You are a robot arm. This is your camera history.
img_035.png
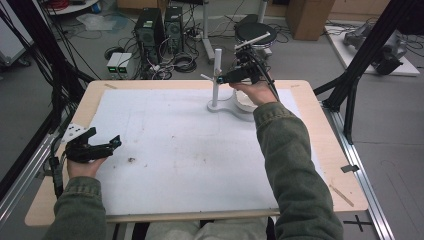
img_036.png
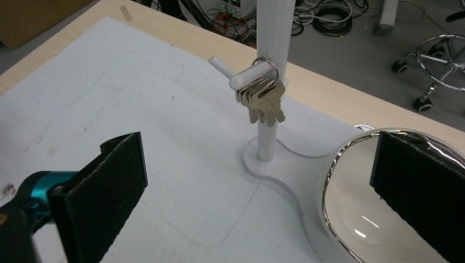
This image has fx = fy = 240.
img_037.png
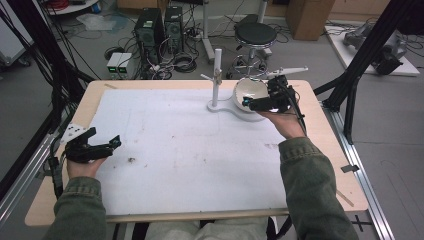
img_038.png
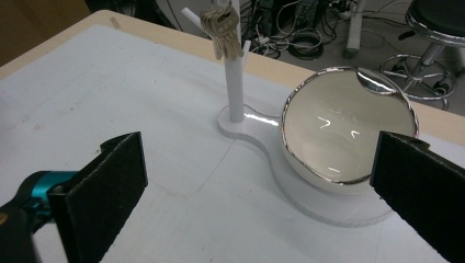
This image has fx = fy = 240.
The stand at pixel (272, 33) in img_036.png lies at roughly 13.4 cm from the camera.
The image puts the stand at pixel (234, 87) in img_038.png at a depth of 29.2 cm.
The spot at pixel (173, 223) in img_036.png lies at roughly 29.3 cm from the camera.
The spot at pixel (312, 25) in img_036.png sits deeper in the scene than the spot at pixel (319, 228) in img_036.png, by 114.4 cm.
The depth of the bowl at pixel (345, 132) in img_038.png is 29.4 cm.
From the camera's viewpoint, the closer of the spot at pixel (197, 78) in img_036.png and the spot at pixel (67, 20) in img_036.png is the spot at pixel (197, 78) in img_036.png.
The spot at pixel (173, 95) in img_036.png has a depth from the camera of 38.9 cm.
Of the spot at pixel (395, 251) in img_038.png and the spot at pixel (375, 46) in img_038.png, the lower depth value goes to the spot at pixel (395, 251) in img_038.png.
